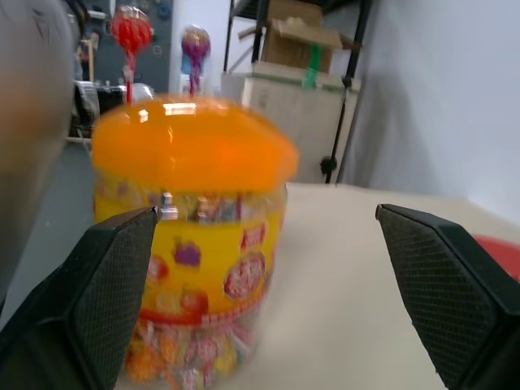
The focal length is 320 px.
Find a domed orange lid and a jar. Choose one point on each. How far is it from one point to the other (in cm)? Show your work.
Domed orange lid: pixel (168, 142), depth ≈ 17.5 cm
Jar: pixel (201, 158), depth ≈ 17.2 cm
Difference in the image plane ≈ 2.0 cm
Depth difference = 17.5 - 17.2 = 0.3 cm
Total distance = sqrt(difference in the image plane^2 + depth difference^2) = sqrt(2.0^2 + 0.3^2) = 2.0 cm
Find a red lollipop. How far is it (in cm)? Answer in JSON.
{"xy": [132, 28], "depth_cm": 22.8}
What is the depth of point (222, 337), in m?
0.231
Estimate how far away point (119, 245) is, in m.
0.073
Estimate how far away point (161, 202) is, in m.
0.180
